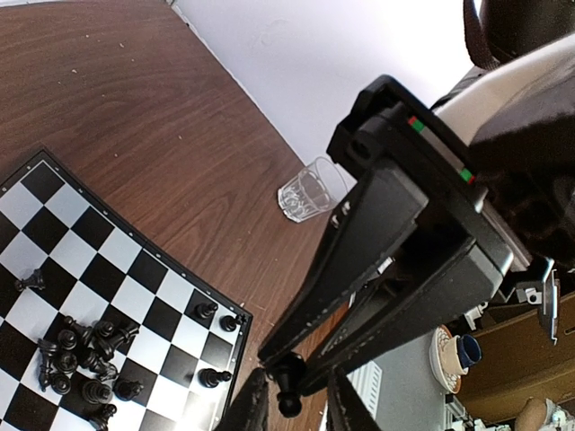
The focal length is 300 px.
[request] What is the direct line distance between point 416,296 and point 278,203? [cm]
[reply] 41 cm.
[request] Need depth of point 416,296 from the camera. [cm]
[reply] 9 cm.
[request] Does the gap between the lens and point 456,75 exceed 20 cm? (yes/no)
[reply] Yes.
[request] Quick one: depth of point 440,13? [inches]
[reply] 17 in.
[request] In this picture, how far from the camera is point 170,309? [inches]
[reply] 10 in.
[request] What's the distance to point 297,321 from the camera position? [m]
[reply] 0.09 m.
